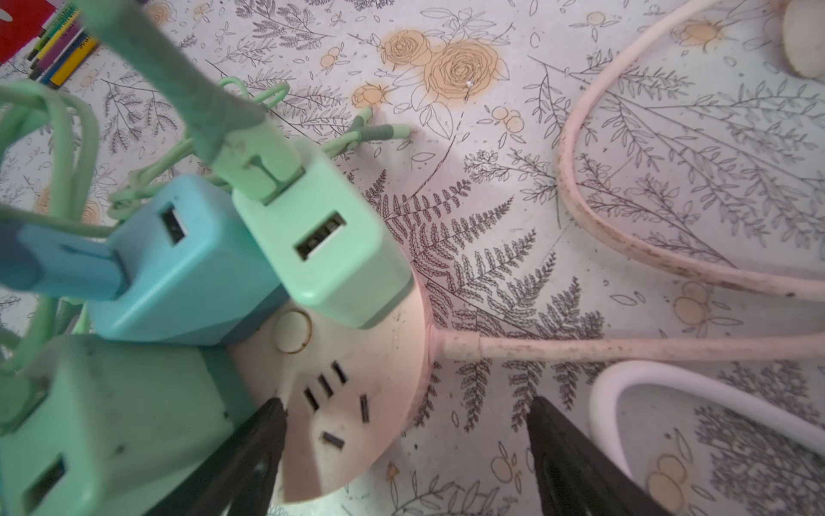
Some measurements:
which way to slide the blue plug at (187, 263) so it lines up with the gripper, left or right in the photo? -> right
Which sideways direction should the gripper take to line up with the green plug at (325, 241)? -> left
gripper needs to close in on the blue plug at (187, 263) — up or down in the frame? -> up
